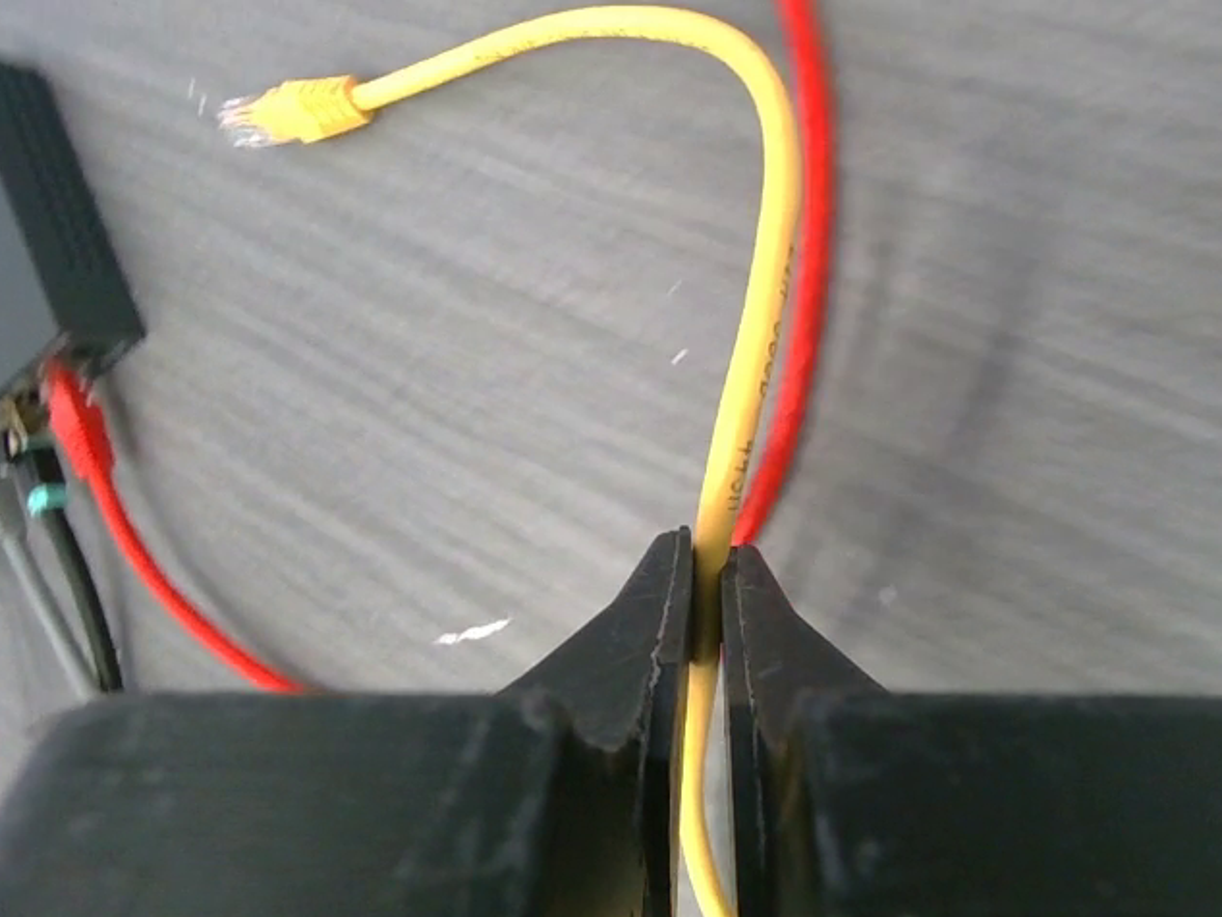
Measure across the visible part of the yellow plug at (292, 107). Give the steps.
Actual size: about 1.6 cm
Endpoints: (286, 81), (301, 141)
Size in the image = sqrt((301 - 286)^2 + (141 - 81)^2) = 62 px
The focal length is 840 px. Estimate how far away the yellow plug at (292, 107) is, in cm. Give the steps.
Distance from the camera = focal length * actual size / size in the image = 840 * 1.6 / 62 = 21.7 cm
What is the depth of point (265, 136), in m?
0.235
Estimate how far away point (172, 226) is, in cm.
25.5
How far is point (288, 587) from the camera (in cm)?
25.0
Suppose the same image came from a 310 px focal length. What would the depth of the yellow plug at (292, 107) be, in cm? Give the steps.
Distance from the camera = focal length * actual size / size in the image = 310 * 1.6 / 62 = 8.0 cm
